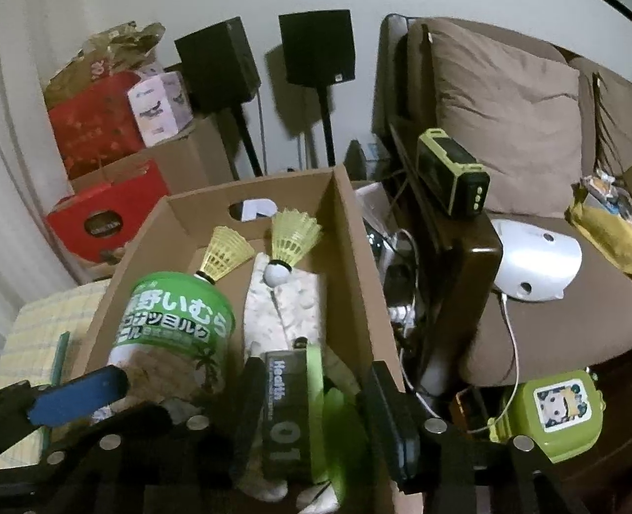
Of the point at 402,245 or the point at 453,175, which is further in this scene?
the point at 402,245

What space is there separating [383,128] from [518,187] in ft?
1.635

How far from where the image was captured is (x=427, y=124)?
73.9 centimetres

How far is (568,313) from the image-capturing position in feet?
1.460

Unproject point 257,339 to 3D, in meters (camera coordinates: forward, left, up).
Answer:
(0.264, 0.053, -0.074)

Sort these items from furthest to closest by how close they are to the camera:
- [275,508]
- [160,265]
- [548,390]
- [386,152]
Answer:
[386,152] > [548,390] > [160,265] > [275,508]

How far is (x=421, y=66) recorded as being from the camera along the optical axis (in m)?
0.663

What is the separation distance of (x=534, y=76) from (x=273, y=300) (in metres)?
0.885

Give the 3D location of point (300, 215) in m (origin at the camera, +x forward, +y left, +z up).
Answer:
(0.337, 0.017, 0.047)

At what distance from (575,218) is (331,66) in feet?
2.599

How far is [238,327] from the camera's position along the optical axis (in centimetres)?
29.3

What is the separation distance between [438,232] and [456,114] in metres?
0.414

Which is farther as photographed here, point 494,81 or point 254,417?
point 494,81

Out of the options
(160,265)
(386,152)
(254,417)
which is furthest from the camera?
(386,152)

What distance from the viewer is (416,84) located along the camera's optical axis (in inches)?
27.73

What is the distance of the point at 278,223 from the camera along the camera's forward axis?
344mm

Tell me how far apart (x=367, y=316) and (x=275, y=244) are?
0.180 metres

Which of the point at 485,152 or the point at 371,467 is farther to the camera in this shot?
the point at 485,152

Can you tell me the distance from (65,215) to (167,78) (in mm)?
393

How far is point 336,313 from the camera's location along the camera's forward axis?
28.7cm

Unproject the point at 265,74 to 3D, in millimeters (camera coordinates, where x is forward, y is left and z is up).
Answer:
(822, 159, 578)

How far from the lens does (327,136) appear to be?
2.865ft

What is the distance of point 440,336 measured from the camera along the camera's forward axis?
46.8 centimetres
